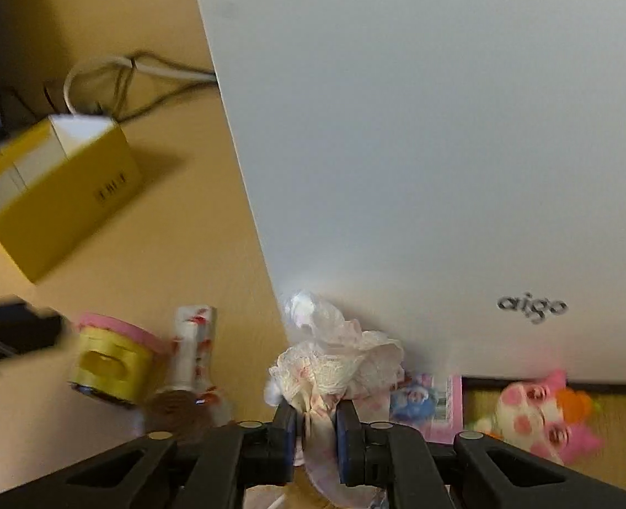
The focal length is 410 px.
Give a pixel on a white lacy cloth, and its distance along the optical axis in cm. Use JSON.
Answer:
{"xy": [337, 361], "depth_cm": 11.7}

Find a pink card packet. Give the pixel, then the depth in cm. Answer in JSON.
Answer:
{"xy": [426, 405], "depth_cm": 15.0}

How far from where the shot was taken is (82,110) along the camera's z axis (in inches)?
20.87

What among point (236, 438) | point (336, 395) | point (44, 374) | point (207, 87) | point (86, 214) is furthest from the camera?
point (207, 87)

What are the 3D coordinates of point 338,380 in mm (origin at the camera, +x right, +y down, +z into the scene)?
(8, 36, 115)

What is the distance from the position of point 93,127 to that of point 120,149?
1.73 inches

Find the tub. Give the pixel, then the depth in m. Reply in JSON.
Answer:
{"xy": [111, 361], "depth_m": 0.191}

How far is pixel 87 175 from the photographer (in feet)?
1.083

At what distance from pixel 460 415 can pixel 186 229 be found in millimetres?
243

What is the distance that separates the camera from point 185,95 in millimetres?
506

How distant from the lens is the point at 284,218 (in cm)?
11.5

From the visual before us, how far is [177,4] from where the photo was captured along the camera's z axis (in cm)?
41.1

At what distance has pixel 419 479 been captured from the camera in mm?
66

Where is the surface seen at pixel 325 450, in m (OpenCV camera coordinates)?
(0.004, 0.055, 0.107)

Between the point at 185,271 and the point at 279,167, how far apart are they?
7.72 inches

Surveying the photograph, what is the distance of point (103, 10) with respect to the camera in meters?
0.416

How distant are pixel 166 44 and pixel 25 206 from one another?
0.284 m

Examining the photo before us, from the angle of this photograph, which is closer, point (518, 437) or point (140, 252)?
point (518, 437)

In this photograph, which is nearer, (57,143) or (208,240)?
(208,240)

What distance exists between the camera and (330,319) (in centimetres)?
12.6
